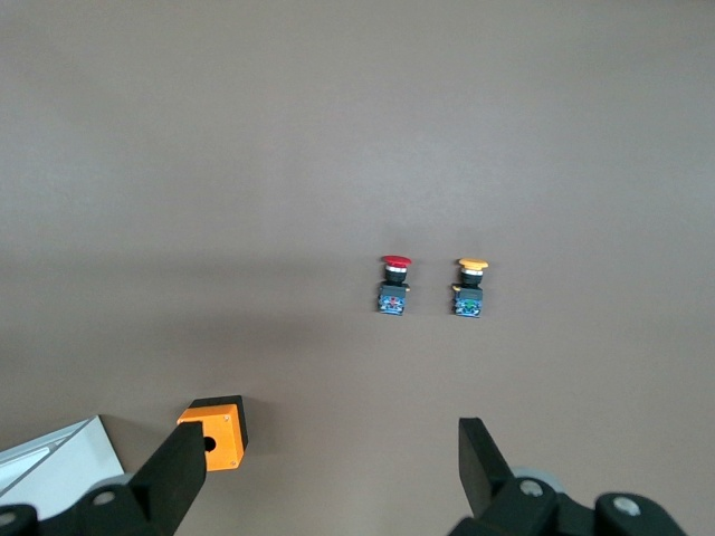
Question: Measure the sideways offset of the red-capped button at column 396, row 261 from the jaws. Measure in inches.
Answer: Should be 2.5 inches right.

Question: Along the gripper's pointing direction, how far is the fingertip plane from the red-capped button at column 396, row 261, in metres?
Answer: 0.422 metres more.

